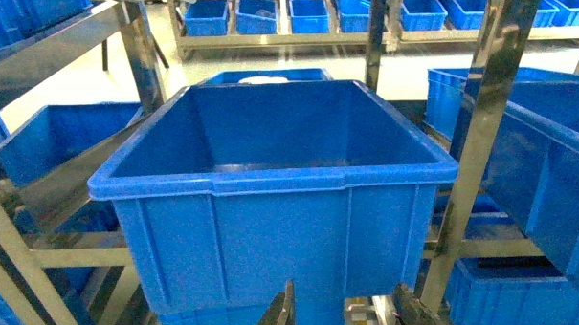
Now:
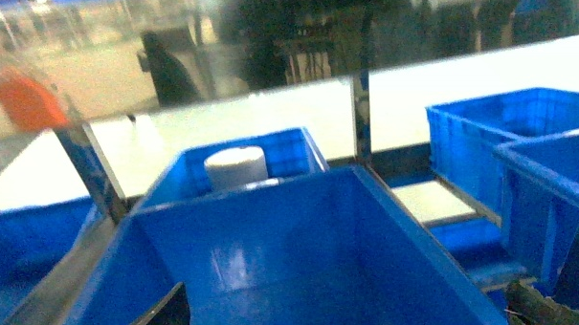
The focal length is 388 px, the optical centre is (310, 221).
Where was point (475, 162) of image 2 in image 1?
[457, 109]
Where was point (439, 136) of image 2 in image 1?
[435, 91]
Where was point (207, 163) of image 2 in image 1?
[241, 82]
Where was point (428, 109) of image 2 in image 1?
[429, 70]
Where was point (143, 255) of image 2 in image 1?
[191, 114]
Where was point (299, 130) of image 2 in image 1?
[319, 70]
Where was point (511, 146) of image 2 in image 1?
hidden
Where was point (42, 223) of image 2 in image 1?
[93, 119]
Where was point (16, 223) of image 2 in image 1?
[72, 115]
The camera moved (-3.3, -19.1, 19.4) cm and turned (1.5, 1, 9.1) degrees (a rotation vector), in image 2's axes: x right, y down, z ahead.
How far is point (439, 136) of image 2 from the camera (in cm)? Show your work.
Same point in image 1: (435, 91)
Lens distortion: small
Without the rotation = (435, 91) rotated by (-1.5, -1, -9.1) degrees = (406, 85)
Shift in y = 85 - 136 = -51 px
Pixels from centre = 85 - 221 = -136 px
Depth = (focal length · move down - pixels from centre · move ahead) / shift = (388 · (-19.1) - (-136) · 19.4) / (-51) = (-7410.8 - (-2638.4)) / (-51) = -4772.4 / (-51) = 93.6 cm
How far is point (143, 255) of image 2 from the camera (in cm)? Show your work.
Same point in image 1: (191, 114)
Lens distortion: small
Without the rotation = (191, 114) rotated by (-1.5, -1, -9.1) degrees = (170, 145)
Shift in y = 145 - 255 = -110 px
Pixels from centre = 145 - 221 = -76 px
Depth = (focal length · move down - pixels from centre · move ahead) / shift = (388 · (-19.1) - (-76) · 19.4) / (-110) = (-7410.8 - (-1474.4)) / (-110) = -5936.4 / (-110) = 54.0 cm
